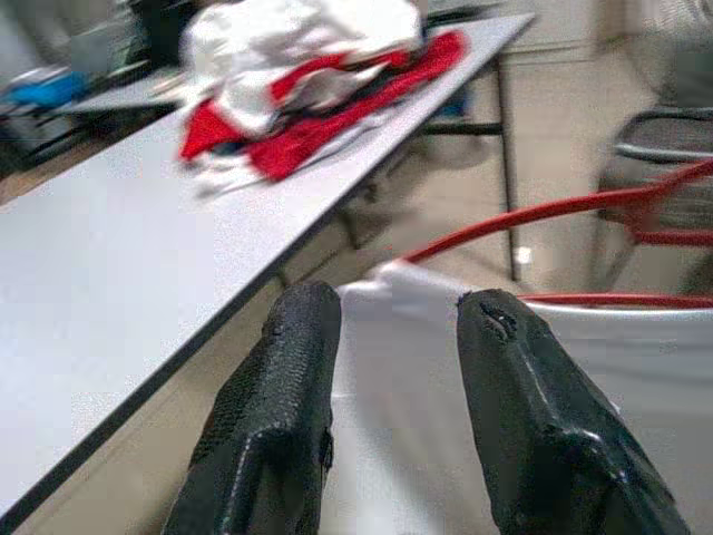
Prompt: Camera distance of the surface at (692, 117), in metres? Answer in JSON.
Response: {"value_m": 1.013}

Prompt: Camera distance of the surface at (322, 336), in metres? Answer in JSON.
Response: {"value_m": 0.074}

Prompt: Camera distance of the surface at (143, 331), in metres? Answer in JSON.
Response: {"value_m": 0.414}

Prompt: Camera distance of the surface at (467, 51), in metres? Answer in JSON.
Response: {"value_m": 0.845}

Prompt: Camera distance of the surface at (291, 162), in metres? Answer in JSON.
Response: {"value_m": 0.591}

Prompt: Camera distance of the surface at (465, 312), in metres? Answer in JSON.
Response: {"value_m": 0.093}

